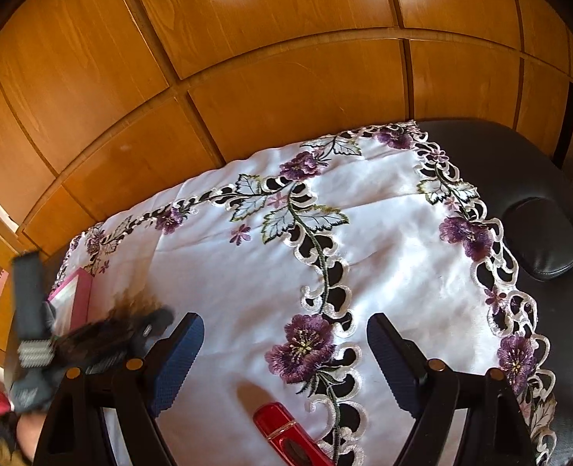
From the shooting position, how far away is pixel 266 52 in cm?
29.3

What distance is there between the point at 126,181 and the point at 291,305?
0.450 metres

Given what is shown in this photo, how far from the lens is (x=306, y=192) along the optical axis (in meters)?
0.285

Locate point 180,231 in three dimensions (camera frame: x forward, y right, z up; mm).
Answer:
(310, -148, 4)

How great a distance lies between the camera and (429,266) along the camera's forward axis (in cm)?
18.5

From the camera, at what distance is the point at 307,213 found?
0.266 meters

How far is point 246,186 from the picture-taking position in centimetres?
32.3

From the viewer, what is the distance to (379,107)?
37.4 cm

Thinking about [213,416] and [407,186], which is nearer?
[213,416]

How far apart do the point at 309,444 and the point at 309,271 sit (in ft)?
0.492

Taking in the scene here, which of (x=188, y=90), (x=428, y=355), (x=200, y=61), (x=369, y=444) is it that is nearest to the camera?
(x=369, y=444)

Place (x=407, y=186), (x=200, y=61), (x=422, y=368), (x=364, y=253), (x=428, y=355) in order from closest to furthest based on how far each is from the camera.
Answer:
(x=422, y=368)
(x=428, y=355)
(x=364, y=253)
(x=407, y=186)
(x=200, y=61)

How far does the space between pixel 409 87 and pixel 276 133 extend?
270 mm

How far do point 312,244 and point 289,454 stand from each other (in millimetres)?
188

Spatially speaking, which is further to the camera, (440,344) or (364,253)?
(364,253)

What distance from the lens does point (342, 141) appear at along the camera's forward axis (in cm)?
33.5

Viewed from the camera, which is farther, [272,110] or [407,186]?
[272,110]

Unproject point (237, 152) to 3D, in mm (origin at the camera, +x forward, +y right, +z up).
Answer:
(426, -92, 154)

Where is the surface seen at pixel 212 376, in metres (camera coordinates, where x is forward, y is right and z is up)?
(0.175, -0.066, -0.125)

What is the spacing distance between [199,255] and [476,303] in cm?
29.5

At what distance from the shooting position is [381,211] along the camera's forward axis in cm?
23.8

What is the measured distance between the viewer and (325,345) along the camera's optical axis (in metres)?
0.170

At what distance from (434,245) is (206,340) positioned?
235mm
